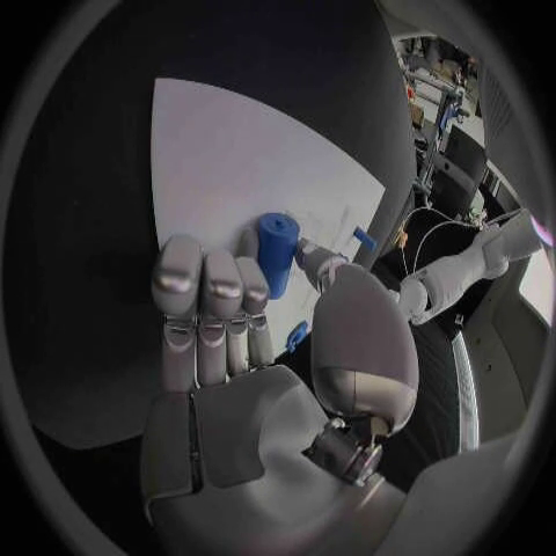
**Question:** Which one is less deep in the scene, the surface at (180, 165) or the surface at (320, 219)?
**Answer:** The surface at (180, 165).

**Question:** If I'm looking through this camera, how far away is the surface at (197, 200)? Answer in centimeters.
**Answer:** 8.8cm.

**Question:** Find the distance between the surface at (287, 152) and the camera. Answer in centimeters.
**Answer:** 10.7cm.

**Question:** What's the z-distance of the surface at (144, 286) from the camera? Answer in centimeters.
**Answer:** 9.3cm.

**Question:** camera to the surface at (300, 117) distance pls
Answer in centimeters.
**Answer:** 9.6cm.

